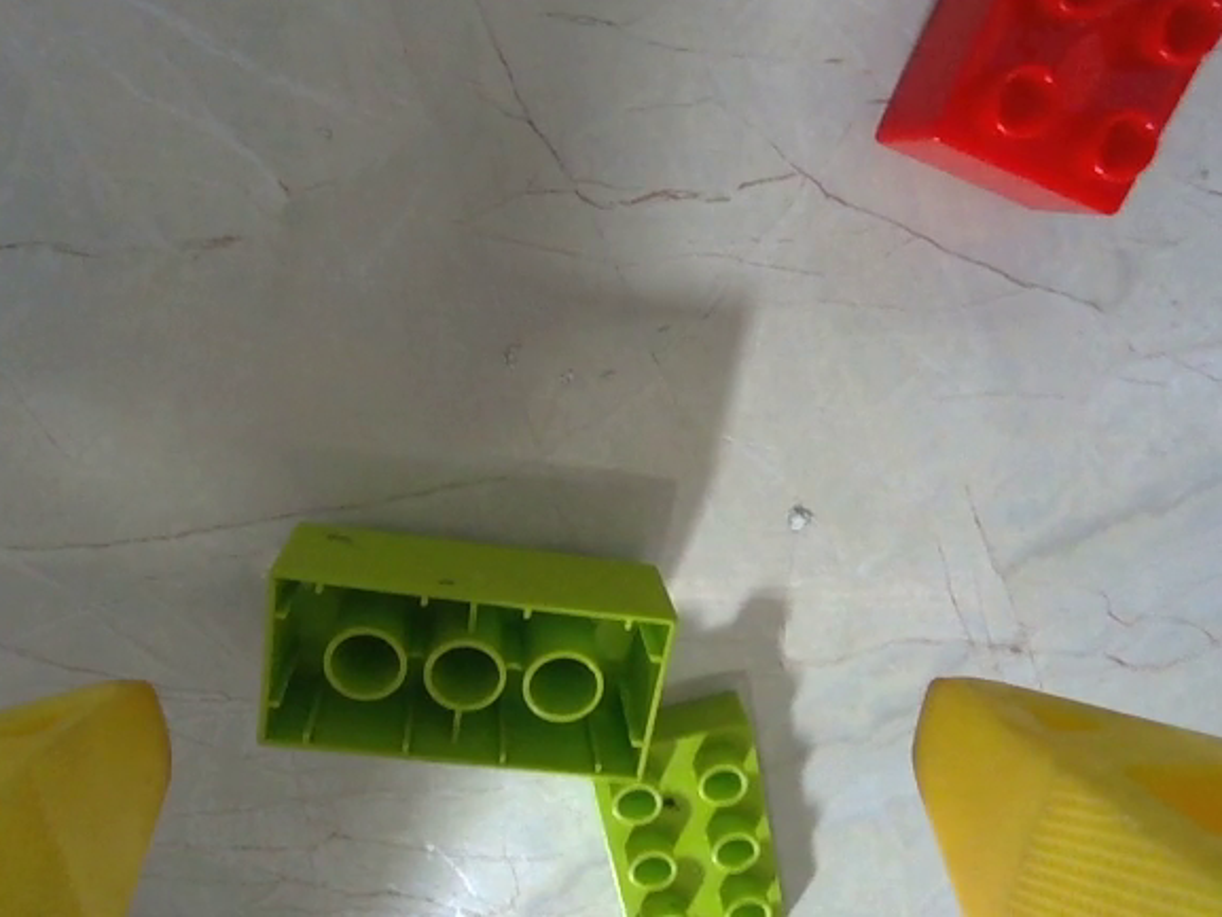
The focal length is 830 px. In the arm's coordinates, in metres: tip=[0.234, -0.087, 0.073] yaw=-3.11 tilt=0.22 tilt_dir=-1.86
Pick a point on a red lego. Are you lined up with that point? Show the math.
Red lego: at (1064, 39)
Where the gripper would land: (518, 567)
Error right in the image ≈ 0.073 m
Error up in the image ≈ 0.078 m
Image right, in the arm's axes = (cos(yaw), sin(yaw)) = (cos(-3.11), sin(-3.11)) = (-1.000, -0.032)
Image up, in the arm's axes = (-sin(yaw), cos(yaw)) = (0.032, -1.000)
Move = error right · image right + error up · image up = 0.073 · (-1.000, -0.032) + 0.078 · (0.032, -1.000) = (-0.071, -0.080) m
Target = tip + move = (0.234, -0.087) + (-0.071, -0.080) = (0.163, -0.167) m
Distance to move = √((-0.071)² + (-0.080)²) = 0.107 m
Lined up (within 0.02 m)? 0.107 ≥ 0.02, so no
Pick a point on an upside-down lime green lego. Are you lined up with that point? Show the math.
Upside-down lime green lego: at (471, 653)
Where the gripper would land: (518, 567)
Error right in the image ≈ -0.008 m
Error up in the image ≈ -0.016 m
Image right, in the arm's axes = (cos(yaw), sin(yaw)) = (cos(-3.11), sin(-3.11)) = (-1.000, -0.032)
Image up, in the arm's axes = (-sin(yaw), cos(yaw)) = (0.032, -1.000)
Move = error right · image right + error up · image up = -0.008 · (-1.000, -0.032) + (-0.016) · (0.032, -1.000) = (0.007, 0.016) m
Target = tip + move = (0.234, -0.087) + (0.007, 0.016) = (0.241, -0.071) m
Distance to move = √(0.007² + 0.016²) = 0.017 m
Lined up (within 0.02 m)? 0.017 < 0.02, so yes
